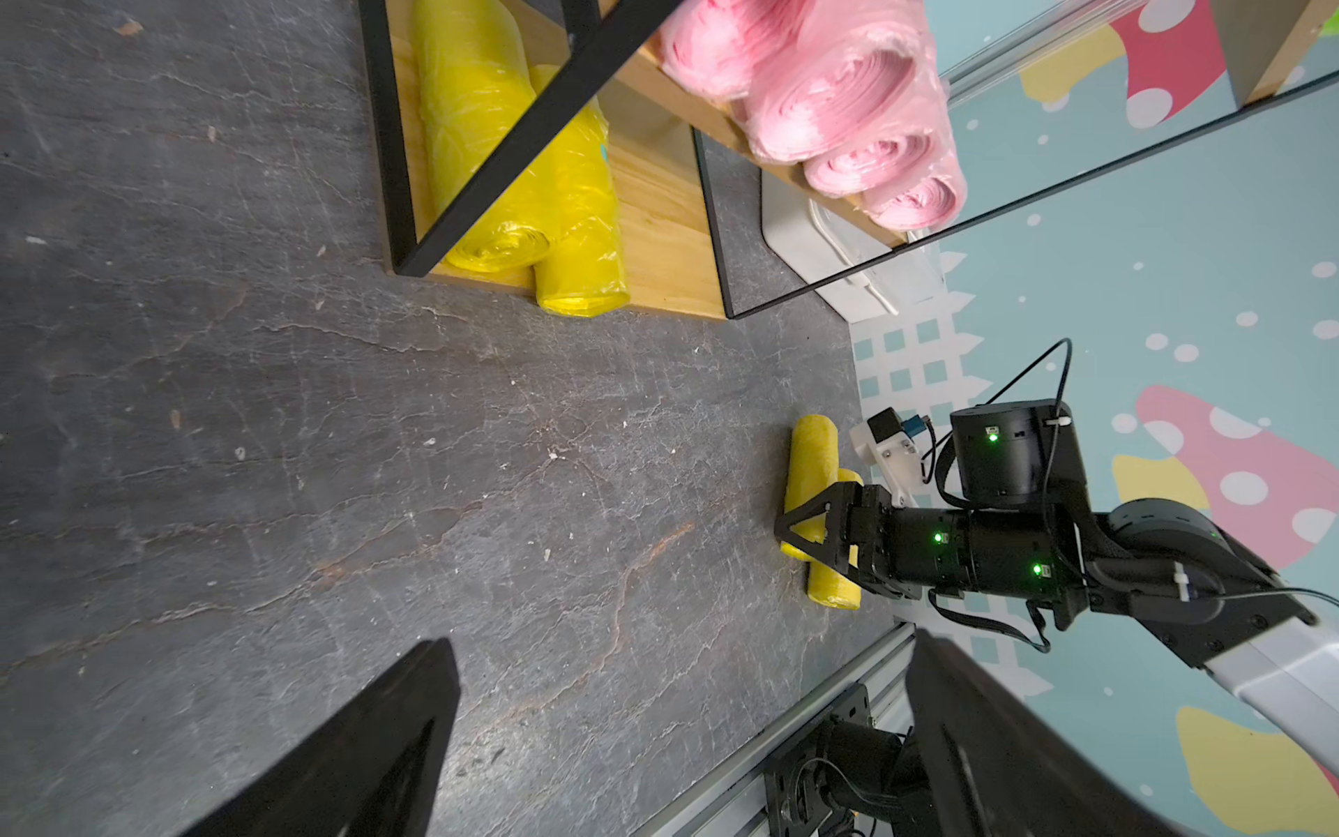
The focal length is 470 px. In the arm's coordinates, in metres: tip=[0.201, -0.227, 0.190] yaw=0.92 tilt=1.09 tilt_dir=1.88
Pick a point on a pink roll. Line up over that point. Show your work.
Pink roll: pixel (830, 85)
Spot straight below the gripper: (384, 624)
Gap right in the picture ~ 0.047 m
Gap up in the picture ~ 0.171 m
Picture right, in the arm's axes = (cos(yaw), sin(yaw)) = (cos(0.92), sin(0.92)) = (0.606, 0.796)
Picture up, in the arm's axes = (-sin(yaw), cos(yaw)) = (-0.796, 0.606)
Move = gap right * picture right + gap up * picture up = 0.047 * (0.606, 0.796) + 0.171 * (-0.796, 0.606) = (-0.108, 0.141) m
Target = tip + move = (0.201, -0.227) + (-0.108, 0.141) = (0.093, -0.086) m
Distance to move = sqrt((-0.108)**2 + 0.141**2) = 0.178 m
Lined up before moving (within 0.02 m)? 0.178 >= 0.02, so no
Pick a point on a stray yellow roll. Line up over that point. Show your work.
Stray yellow roll: pixel (811, 478)
Spot straight below the gripper: (384, 624)
Gap right in the picture ~ 0.339 m
Gap up in the picture ~ 0.106 m
Picture right, in the arm's axes = (cos(yaw), sin(yaw)) = (cos(0.92), sin(0.92)) = (0.606, 0.796)
Picture up, in the arm's axes = (-sin(yaw), cos(yaw)) = (-0.796, 0.606)
Move = gap right * picture right + gap up * picture up = 0.339 * (0.606, 0.796) + 0.106 * (-0.796, 0.606) = (0.121, 0.334) m
Target = tip + move = (0.201, -0.227) + (0.121, 0.334) = (0.322, 0.107) m
Distance to move = sqrt(0.121**2 + 0.334**2) = 0.355 m
Lined up before moving (within 0.02 m)? 0.355 >= 0.02, so no
